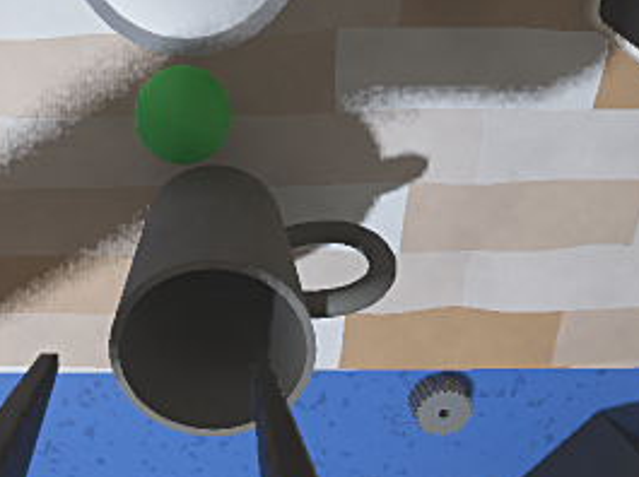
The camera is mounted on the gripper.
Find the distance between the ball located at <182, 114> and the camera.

It's 0.224 meters away.

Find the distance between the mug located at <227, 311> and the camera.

It's 0.272 meters away.

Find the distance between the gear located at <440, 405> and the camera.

It's 0.327 meters away.

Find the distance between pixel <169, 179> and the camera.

It's 0.272 meters away.

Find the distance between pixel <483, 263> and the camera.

It's 0.314 meters away.

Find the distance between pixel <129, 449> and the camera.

It's 0.327 meters away.

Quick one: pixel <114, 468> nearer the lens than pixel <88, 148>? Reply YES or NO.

NO

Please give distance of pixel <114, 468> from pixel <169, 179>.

Around 0.180 meters.

